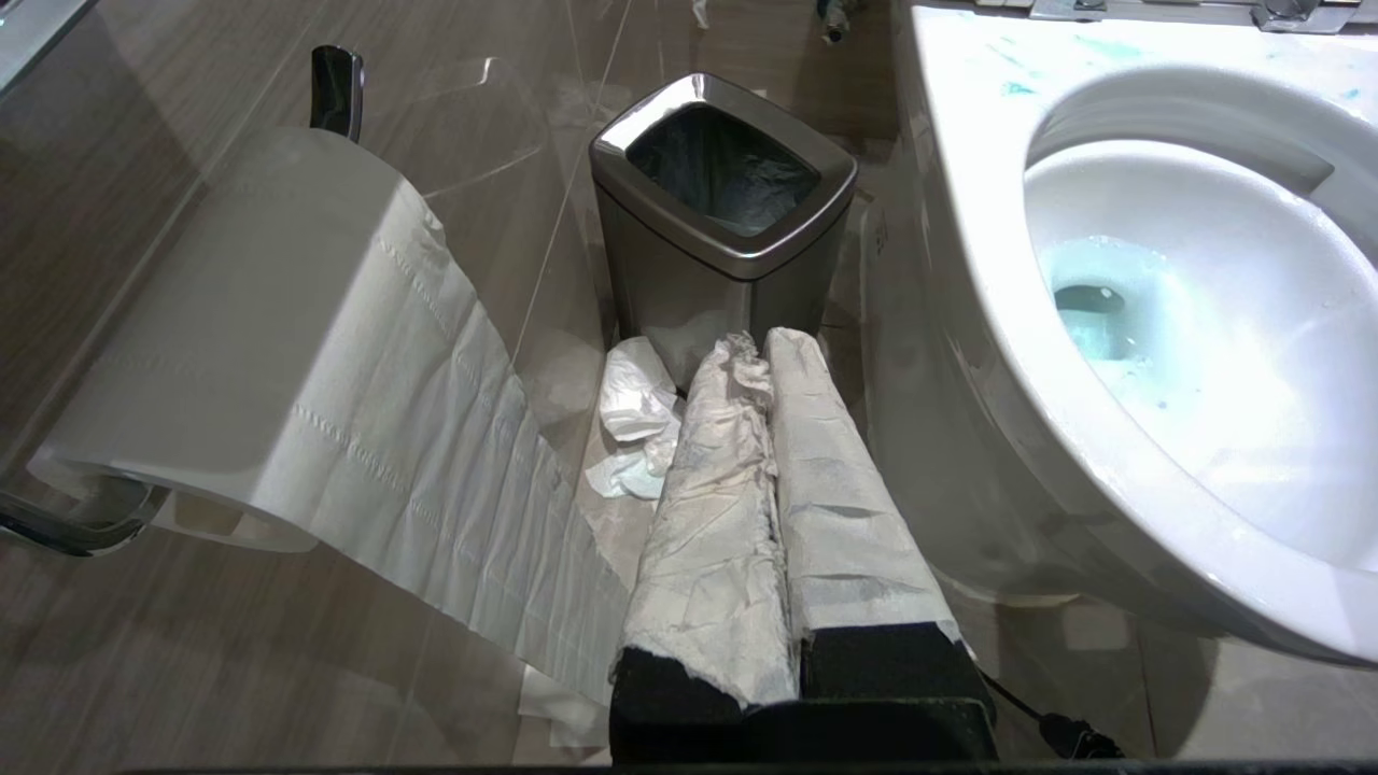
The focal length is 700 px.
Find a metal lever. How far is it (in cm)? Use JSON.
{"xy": [337, 66], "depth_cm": 20.1}
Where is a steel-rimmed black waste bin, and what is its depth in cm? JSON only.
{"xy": [725, 184], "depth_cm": 74.5}
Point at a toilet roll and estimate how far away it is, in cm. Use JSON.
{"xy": [298, 394], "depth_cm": 16.8}
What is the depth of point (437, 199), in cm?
40.7
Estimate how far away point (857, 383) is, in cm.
90.3
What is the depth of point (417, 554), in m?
0.226
